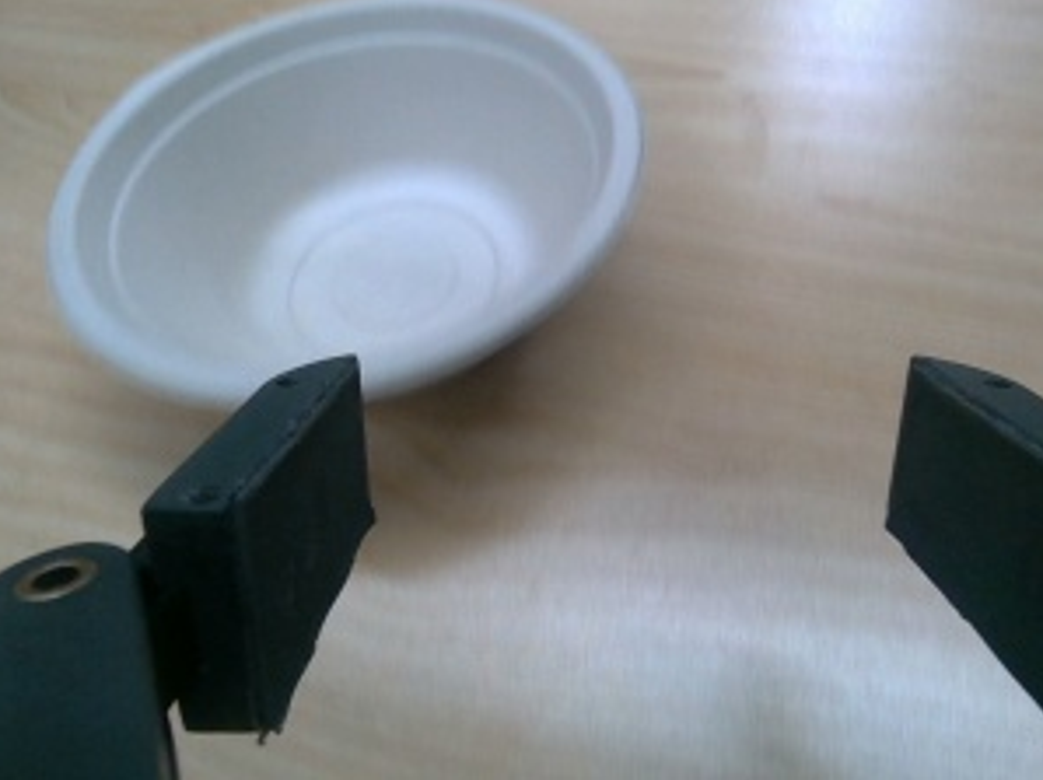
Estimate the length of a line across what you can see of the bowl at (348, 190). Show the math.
True size ≈ 13.0 cm
Edges: (54, 211), (634, 184)
Size in pixels = √((634 − 54)² + (211 − 184)²) = 581 px
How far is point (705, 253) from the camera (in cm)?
20.4
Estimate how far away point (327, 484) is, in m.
0.083
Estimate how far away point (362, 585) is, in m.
0.159
